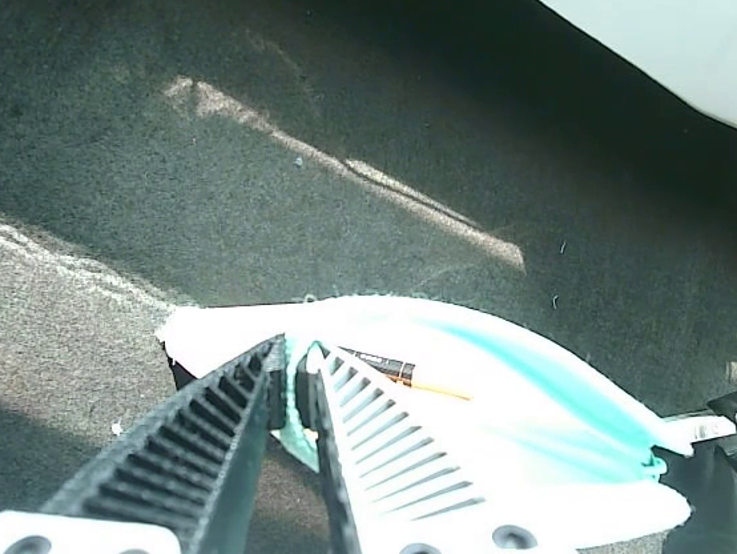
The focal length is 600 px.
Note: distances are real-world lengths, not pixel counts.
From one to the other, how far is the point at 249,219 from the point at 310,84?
89 mm

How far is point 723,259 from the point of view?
0.41m

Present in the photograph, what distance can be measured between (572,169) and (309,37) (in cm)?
18.3

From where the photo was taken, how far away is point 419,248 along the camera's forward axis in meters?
0.35

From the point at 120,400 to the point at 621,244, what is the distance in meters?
0.31

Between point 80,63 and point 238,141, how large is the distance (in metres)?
0.09

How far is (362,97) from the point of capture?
14.03 inches

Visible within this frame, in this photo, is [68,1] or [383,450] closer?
[383,450]

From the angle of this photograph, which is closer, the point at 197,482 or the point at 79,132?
the point at 197,482

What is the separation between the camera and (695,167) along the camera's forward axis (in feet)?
1.37

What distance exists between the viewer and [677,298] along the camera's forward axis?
39.6 cm

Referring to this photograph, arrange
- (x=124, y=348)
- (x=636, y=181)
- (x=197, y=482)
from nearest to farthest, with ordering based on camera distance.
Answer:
(x=197, y=482) → (x=124, y=348) → (x=636, y=181)

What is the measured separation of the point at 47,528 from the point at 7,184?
0.27 meters

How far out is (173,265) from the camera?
308 millimetres

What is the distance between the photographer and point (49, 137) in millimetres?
302

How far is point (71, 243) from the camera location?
29.5cm

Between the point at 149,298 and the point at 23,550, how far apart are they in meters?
0.24

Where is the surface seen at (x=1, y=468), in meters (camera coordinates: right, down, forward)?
(-0.168, 0.087, 0.269)

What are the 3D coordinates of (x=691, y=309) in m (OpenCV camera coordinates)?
(0.208, 0.021, 0.397)

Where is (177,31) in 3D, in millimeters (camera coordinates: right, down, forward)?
(-105, -135, 331)

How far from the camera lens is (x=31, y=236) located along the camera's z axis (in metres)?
0.29

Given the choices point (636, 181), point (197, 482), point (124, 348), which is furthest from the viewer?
point (636, 181)

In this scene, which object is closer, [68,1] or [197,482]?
[197,482]
